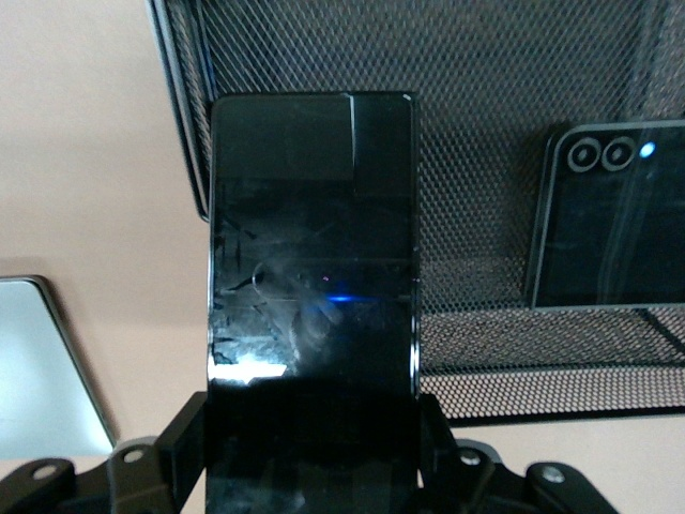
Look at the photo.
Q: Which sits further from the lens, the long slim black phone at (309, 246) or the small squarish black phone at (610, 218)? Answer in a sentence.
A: Between the long slim black phone at (309, 246) and the small squarish black phone at (610, 218), the one that lies farther from the camera is the small squarish black phone.
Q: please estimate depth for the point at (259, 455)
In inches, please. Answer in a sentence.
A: The point at (259, 455) sits 5.3 inches from the camera.
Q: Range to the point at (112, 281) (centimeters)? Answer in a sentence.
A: Seen from the camera, the point at (112, 281) lies at a depth of 35.2 centimeters.
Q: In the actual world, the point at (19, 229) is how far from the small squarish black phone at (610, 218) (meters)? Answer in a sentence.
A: The small squarish black phone at (610, 218) lies at a distance from the point at (19, 229) of about 0.407 meters.
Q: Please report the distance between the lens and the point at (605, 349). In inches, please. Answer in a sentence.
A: The distance from the camera to the point at (605, 349) is 9.4 inches.
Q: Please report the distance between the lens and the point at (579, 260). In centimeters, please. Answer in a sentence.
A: The point at (579, 260) has a depth from the camera of 18.1 centimeters.
